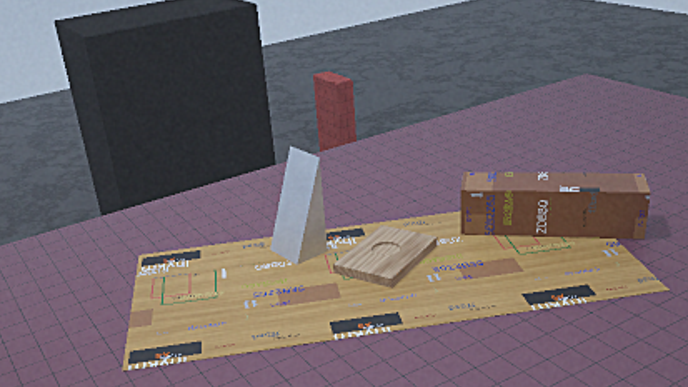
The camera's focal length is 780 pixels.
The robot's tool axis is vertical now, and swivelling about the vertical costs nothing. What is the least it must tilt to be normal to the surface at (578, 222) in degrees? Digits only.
90
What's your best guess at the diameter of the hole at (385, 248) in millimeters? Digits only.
32
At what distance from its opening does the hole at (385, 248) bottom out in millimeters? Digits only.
3
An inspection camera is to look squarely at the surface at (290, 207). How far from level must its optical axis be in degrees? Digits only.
21
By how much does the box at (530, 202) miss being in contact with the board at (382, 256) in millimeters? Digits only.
36
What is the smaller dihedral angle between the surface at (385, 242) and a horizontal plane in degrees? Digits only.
6
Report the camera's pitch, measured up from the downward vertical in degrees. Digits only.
66
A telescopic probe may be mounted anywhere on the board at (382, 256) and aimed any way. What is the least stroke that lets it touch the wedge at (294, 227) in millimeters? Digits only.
34
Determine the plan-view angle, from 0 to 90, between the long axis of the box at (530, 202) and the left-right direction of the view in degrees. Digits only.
11
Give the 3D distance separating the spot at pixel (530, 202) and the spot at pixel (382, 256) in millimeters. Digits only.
175
